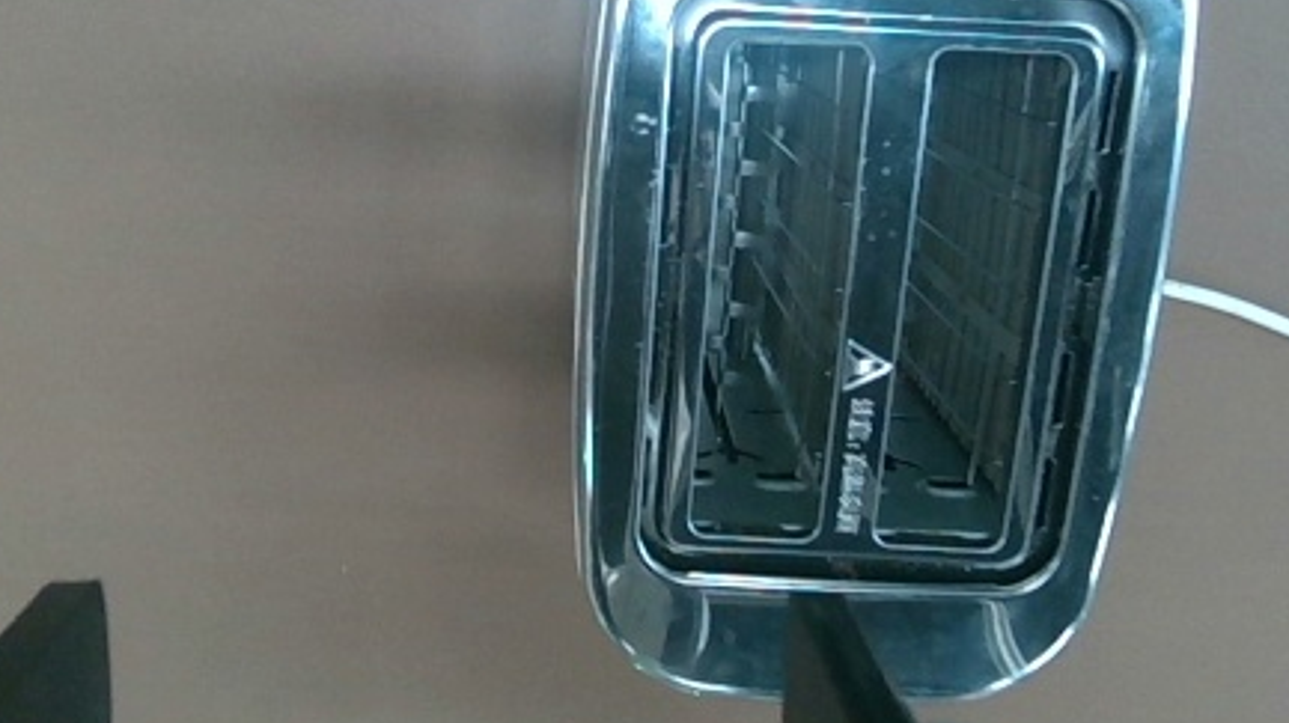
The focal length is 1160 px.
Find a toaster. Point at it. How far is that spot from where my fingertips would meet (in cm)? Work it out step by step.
Where the fingertips would meet: pixel (458, 617), depth ~ 16.4 cm
Toaster: pixel (888, 287), depth ~ 30.7 cm
Ahead = object depth - fingertip depth = 30.7 - 16.4 = 14.3 cm
Right of the fingertips ~ 10.5 cm
Down from the fingertips ~ -3.6 cm
Total distance = sqrt(ahead**2 + right**2 + down**2) = sqrt(14.3**2 + 10.5**2 + (-3.6)**2) = 18.1 cm
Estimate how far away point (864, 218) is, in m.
0.302
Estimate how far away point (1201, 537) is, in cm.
51.4
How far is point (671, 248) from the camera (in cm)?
30.6
